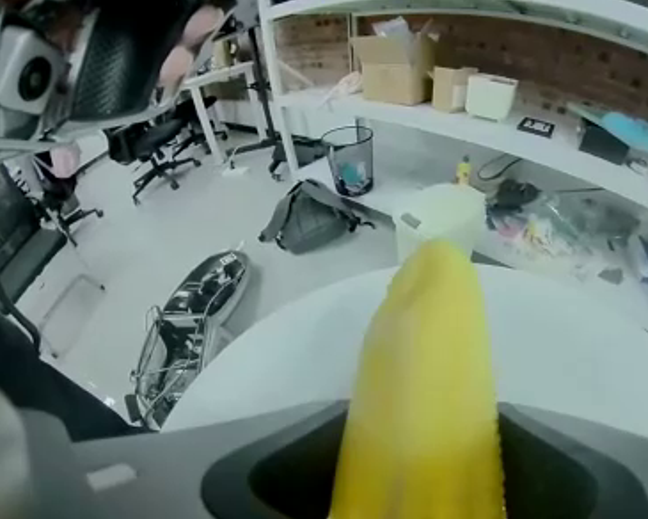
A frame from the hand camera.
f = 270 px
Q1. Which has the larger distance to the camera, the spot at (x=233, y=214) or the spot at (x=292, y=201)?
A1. the spot at (x=233, y=214)

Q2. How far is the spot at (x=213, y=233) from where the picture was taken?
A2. 1.64 m

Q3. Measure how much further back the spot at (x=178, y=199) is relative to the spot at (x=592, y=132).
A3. 1.65 m

